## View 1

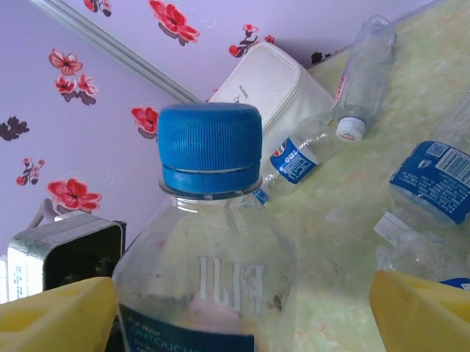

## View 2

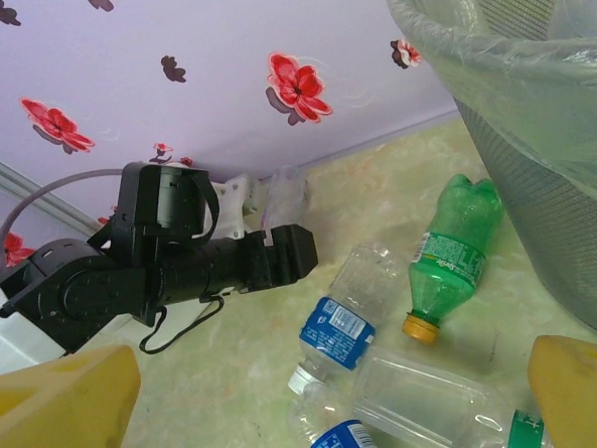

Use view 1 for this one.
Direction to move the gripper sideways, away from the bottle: left.
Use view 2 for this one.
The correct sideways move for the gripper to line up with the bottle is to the right.
